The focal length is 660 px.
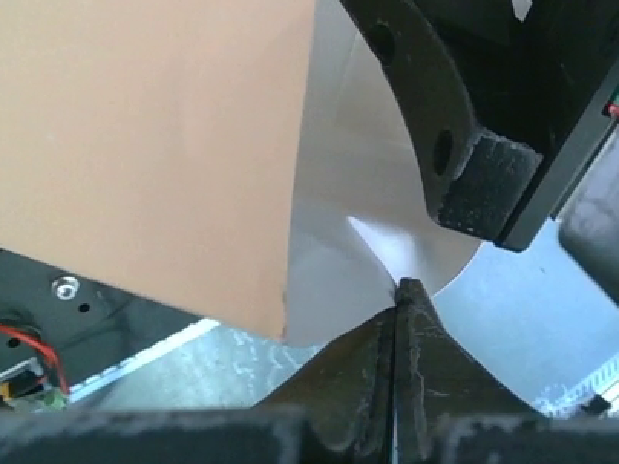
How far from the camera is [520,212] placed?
102mm

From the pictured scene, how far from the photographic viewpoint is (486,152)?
0.097m

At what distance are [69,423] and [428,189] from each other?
0.276 feet

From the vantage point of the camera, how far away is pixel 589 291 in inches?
26.67

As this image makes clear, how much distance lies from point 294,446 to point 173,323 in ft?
1.406

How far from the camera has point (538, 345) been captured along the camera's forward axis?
66.9cm

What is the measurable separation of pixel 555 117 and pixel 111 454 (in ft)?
0.284

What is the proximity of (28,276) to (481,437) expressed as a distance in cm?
39.5

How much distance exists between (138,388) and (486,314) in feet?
1.039

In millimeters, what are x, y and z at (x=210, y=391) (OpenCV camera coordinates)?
(-68, 114, 490)

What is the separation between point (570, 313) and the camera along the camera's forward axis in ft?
2.215

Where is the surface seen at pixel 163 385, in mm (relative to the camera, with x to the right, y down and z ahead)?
(-97, 103, 468)

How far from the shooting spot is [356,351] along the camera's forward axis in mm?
98

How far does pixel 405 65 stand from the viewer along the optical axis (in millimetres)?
124

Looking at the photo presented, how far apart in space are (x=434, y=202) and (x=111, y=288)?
0.342 meters

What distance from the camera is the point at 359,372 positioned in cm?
8.8

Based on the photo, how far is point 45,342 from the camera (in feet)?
1.360

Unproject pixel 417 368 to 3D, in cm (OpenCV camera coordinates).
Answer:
(1.5, 1.8, 8.9)
